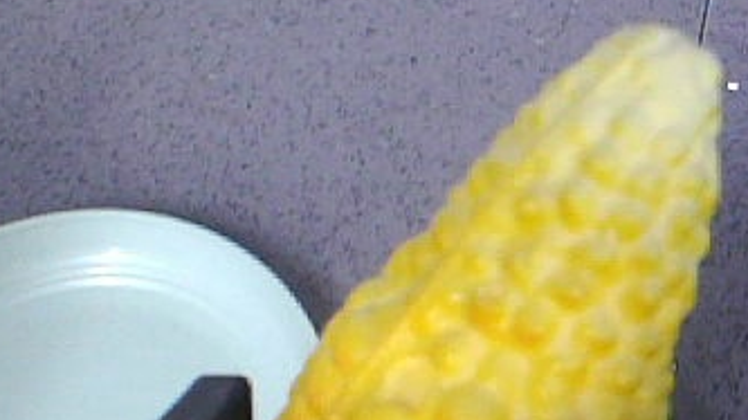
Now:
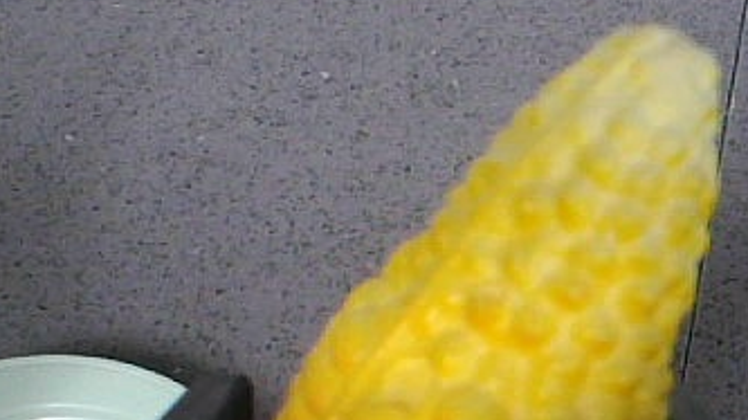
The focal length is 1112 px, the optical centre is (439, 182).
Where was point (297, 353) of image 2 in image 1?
[316, 216]
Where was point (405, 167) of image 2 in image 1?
[412, 58]
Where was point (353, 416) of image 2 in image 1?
moved
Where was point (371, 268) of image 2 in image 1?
[382, 144]
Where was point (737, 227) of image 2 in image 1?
hidden
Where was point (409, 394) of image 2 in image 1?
moved
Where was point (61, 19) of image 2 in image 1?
out of view
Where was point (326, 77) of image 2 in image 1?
out of view
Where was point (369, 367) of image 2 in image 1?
moved
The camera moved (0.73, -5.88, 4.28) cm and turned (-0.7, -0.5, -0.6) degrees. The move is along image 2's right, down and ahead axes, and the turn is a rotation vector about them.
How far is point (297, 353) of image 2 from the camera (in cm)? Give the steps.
In image 1: (316, 216)
Lens distortion: small
Corrected for the turn = (316, 216) rotated by (0.7, 0.5, 0.6) degrees = (326, 201)
Parallax in y = 201 - 353 = -152 px
Pixels from centre = 201 - 182 = 19 px
Depth = (focal length * move down - pixels from centre * move ahead) / parallax = (1112 * (-5.88) - 19 * 4.28) / (-152) = (-6538.56 - 81.32) / (-152) = -6619.88 / (-152) = 43.6 cm
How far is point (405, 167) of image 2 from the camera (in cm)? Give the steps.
In image 1: (412, 58)
Lens distortion: small
Corrected for the turn = (412, 58) rotated by (0.7, 0.5, 0.6) degrees = (423, 44)
Parallax in y = 44 - 167 = -123 px
Pixels from centre = 44 - 182 = -138 px
Depth = (focal length * move down - pixels from centre * move ahead) / parallax = (1112 * (-5.88) - (-138) * 4.28) / (-123) = (-6538.56 - (-590.64)) / (-123) = -5947.92 / (-123) = 48.4 cm
